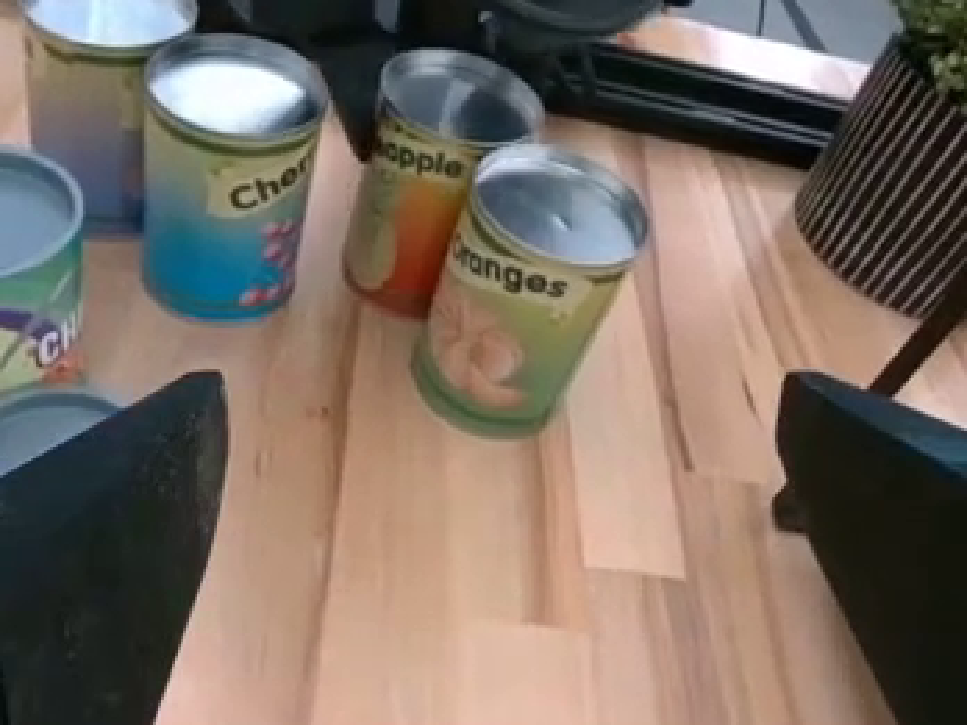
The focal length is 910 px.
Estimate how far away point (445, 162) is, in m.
0.34
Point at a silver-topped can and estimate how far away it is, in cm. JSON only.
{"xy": [109, 9], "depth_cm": 35.6}
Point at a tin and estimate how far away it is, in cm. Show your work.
Location: (232, 90)
Endpoints: (232, 318), (237, 38)
Apparent size = √((237 − 232)² + (318 − 38)²) = 280 px
Real size ≈ 11.4 cm
Distance = focal length × real size ÷ apparent size = 910 × 11.4 ÷ 280 = 37.0 cm
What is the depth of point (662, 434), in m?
0.39
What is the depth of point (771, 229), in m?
0.53
